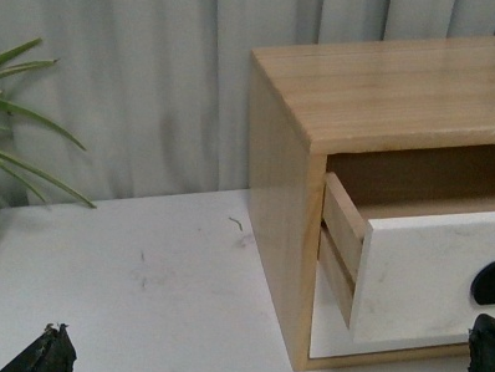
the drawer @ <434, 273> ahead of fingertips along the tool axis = 13.3 centimeters
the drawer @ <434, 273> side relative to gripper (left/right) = right
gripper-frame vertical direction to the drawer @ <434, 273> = down
